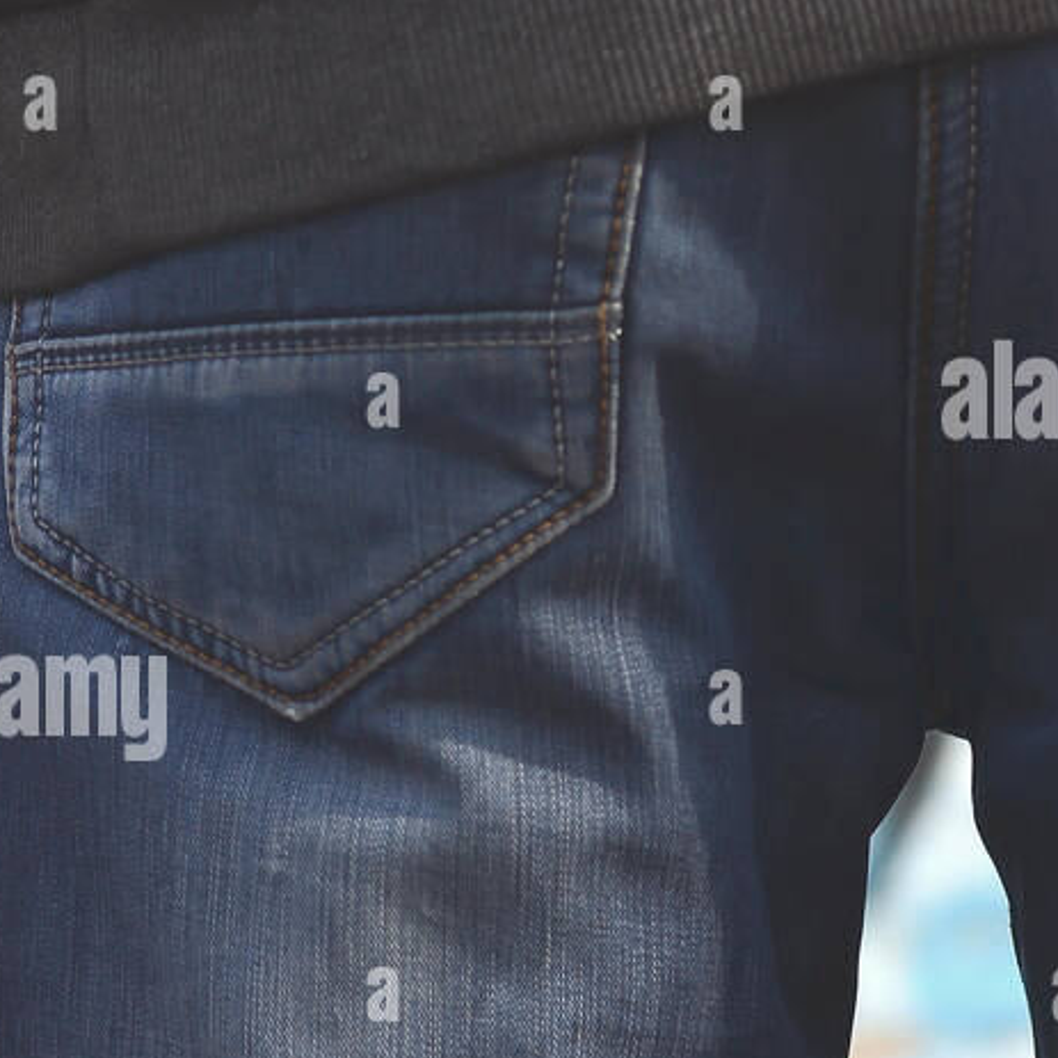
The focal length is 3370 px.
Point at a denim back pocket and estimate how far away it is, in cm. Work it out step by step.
Location: (323, 423)
Edges: (21, 554), (620, 293)
Span in pixels = √((620 - 21)² + (554 - 293)²) = 653 px
Actual span ≈ 13.3 cm
Depth = focal length · actual span / span in pixels = 3370 · 13.3 / 653 = 68.6 cm
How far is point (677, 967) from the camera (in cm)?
68.7
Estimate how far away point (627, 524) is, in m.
0.674
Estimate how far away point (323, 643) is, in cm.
68.4
